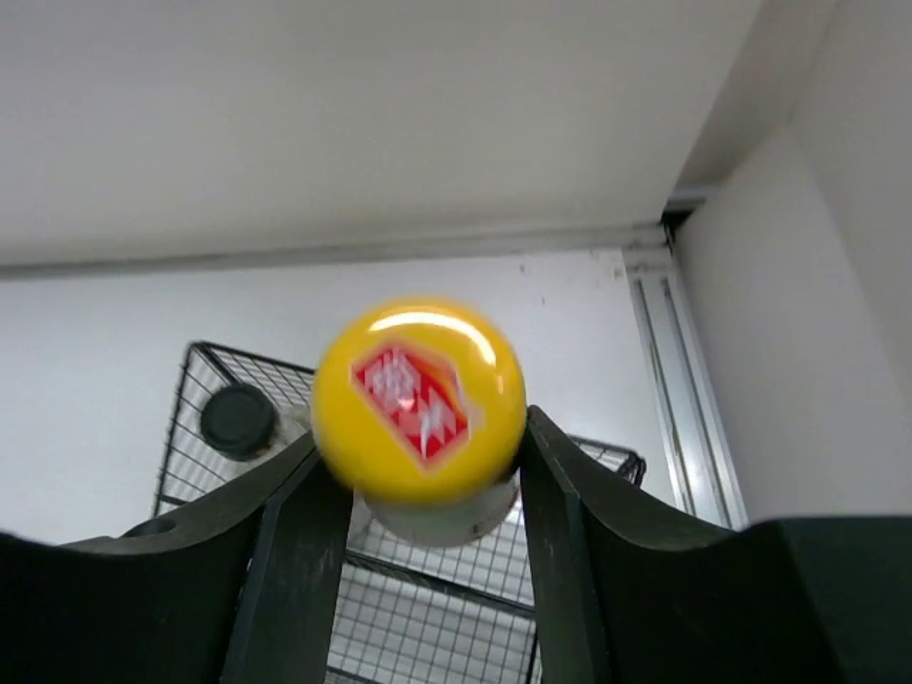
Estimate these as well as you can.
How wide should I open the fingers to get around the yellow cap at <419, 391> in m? 0.041 m
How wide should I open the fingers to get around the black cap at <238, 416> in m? 0.032 m
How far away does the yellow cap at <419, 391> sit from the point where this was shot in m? 0.105 m
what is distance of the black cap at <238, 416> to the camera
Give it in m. 0.238 m
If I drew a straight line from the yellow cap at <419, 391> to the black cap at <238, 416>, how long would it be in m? 0.159 m
